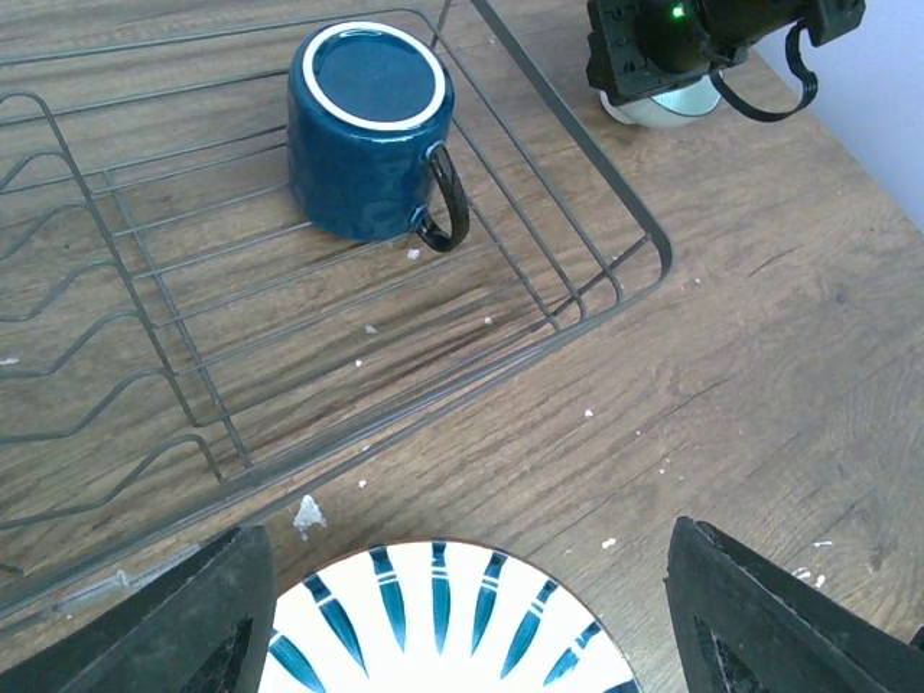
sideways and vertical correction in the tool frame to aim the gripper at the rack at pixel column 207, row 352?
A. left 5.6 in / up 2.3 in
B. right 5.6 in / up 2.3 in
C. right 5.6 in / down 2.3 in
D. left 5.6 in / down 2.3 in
D. left 5.6 in / down 2.3 in
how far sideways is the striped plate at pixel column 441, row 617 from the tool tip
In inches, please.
Left 0.5 in
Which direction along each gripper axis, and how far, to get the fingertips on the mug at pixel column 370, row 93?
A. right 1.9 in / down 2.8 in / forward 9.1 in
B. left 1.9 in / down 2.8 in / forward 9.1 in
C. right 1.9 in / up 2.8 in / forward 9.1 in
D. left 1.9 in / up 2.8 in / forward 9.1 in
D. left 1.9 in / up 2.8 in / forward 9.1 in
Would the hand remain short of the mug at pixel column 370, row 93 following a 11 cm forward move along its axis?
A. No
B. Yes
B. Yes
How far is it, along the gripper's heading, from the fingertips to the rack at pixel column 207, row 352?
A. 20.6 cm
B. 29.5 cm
A. 20.6 cm
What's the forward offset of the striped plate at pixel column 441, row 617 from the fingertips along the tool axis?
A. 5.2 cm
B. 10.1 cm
B. 10.1 cm
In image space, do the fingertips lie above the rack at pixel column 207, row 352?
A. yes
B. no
B. no
